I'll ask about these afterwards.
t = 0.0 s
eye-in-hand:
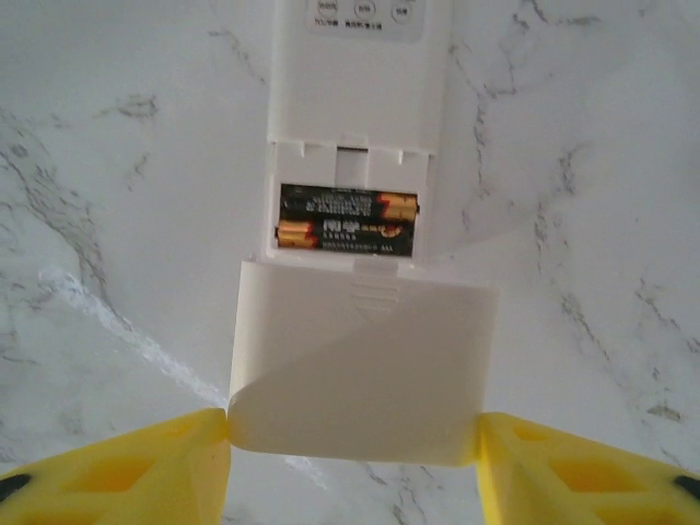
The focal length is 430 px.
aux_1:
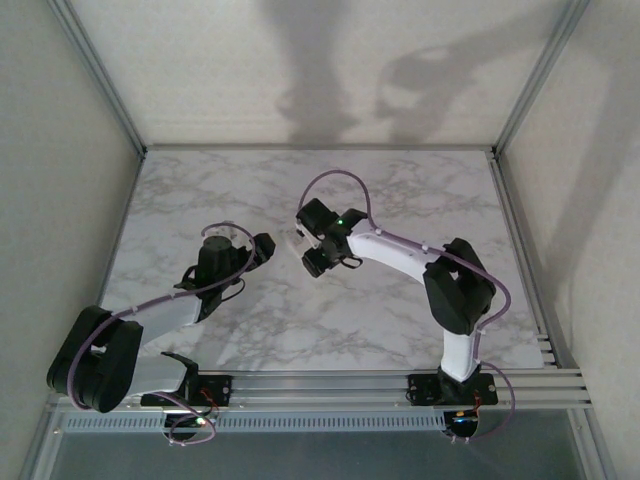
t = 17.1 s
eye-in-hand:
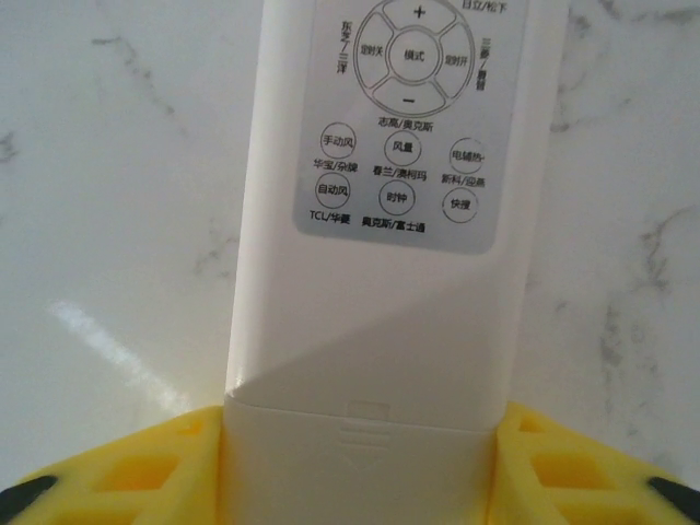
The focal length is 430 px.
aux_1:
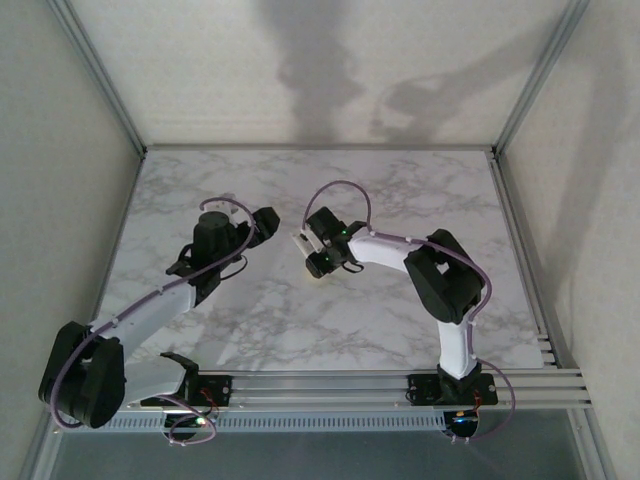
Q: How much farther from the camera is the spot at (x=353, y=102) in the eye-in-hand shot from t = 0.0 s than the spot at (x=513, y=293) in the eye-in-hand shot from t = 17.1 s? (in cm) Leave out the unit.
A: 5.2
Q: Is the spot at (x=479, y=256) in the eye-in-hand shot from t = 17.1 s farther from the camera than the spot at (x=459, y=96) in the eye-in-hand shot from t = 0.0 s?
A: no
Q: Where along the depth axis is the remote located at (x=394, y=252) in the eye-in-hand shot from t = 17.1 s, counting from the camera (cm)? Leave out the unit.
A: 7.8
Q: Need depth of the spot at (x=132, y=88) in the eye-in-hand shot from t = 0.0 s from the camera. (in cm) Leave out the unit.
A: 14.6
